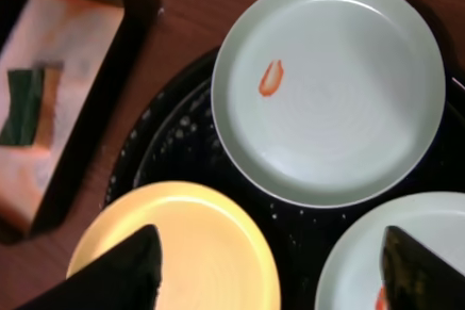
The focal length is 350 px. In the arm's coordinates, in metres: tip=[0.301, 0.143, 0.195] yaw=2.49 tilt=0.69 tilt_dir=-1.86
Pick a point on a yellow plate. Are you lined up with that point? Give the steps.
Yellow plate: pixel (219, 287)
Going straight down, the gripper lands at: (336, 222)
Offset right in the picture ≈ -0.098 m
Offset up in the picture ≈ -0.055 m
Picture right, in the arm's axes = (cos(yaw), sin(yaw)) = (cos(2.49), sin(2.49)) = (-0.795, 0.606)
Picture up, in the arm's axes = (-sin(yaw), cos(yaw)) = (-0.606, -0.795)
Move = offset right × picture right + offset up × picture up = -0.098 × (-0.795, 0.606) + (-0.055) × (-0.606, -0.795) = (0.111, -0.016) m
Goal = tip + move = (0.301, 0.143) + (0.111, -0.016) = (0.412, 0.127) m
Distance to move = √(0.111² + (-0.016)²) = 0.112 m
Lined up (within 0.02 m)? 0.112 ≥ 0.02, so no
